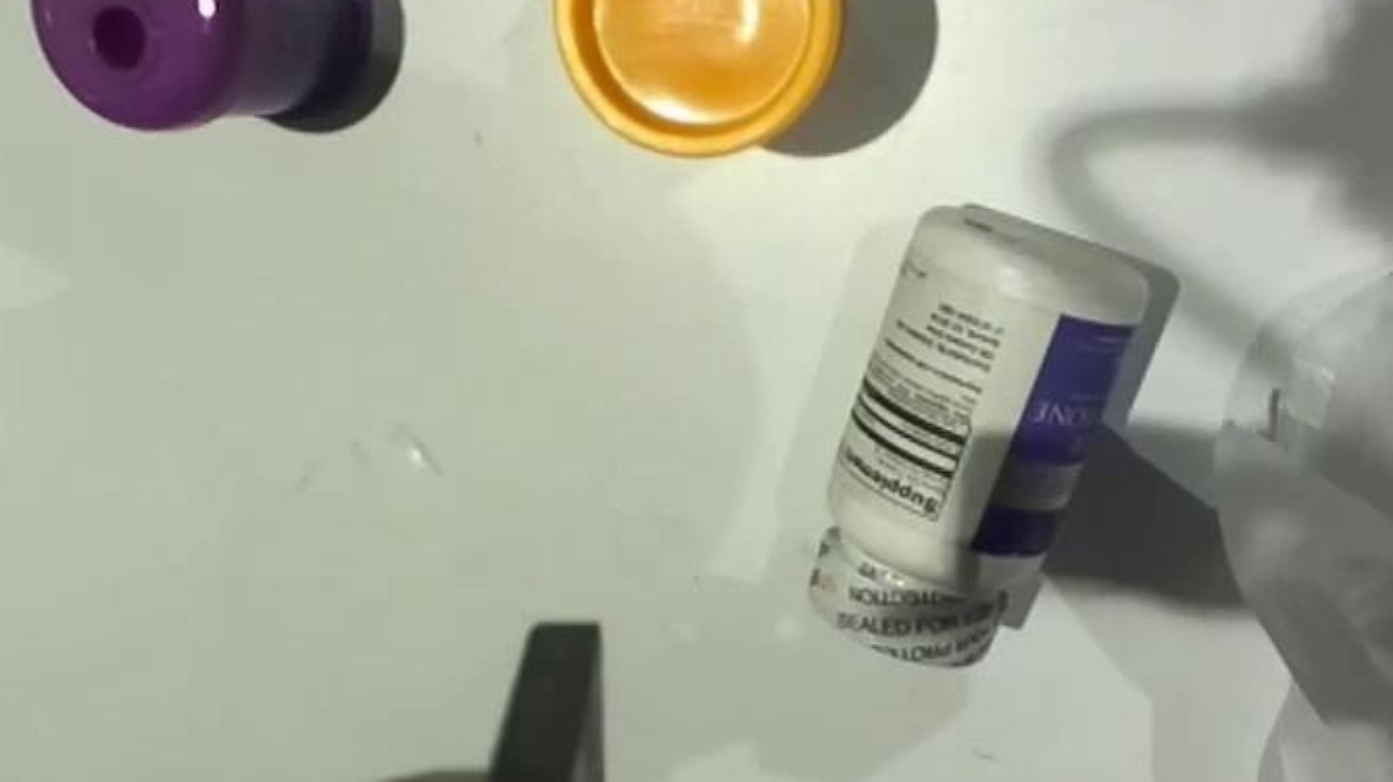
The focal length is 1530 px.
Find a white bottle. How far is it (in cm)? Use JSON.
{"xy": [983, 407], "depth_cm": 28.2}
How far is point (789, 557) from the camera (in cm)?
35.4
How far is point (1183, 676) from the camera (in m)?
0.338
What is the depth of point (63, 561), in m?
0.406
